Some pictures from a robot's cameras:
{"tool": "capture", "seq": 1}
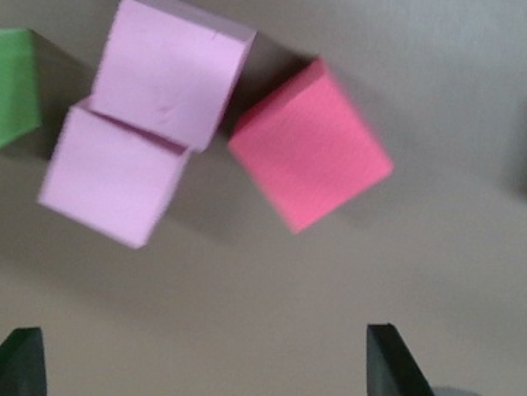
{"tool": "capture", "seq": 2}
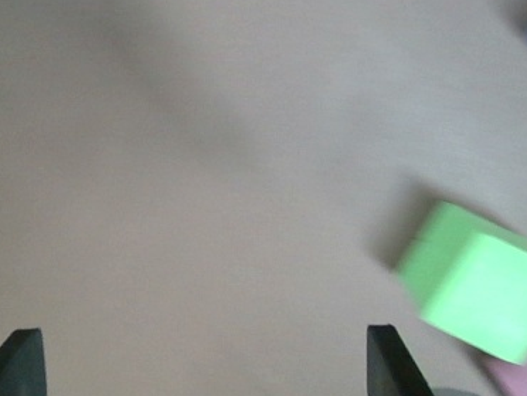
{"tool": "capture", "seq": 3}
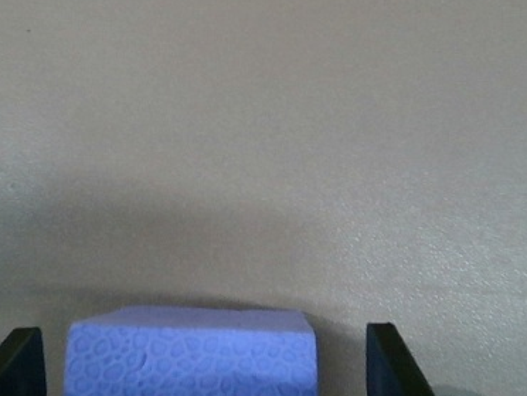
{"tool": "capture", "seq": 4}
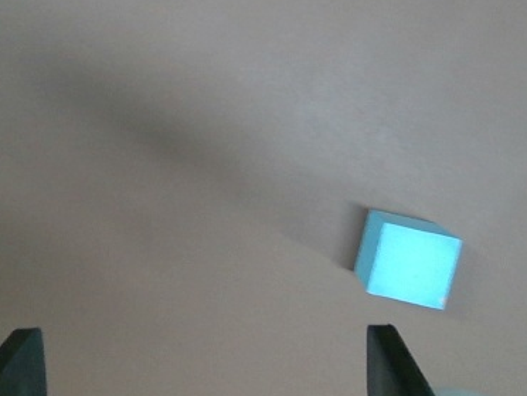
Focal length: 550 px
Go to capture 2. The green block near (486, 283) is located 19.8 centimetres from the end effector's fingertips.
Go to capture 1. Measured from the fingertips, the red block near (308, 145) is 13.1 centimetres away.
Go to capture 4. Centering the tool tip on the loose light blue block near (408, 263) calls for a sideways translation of 14.3 centimetres right.
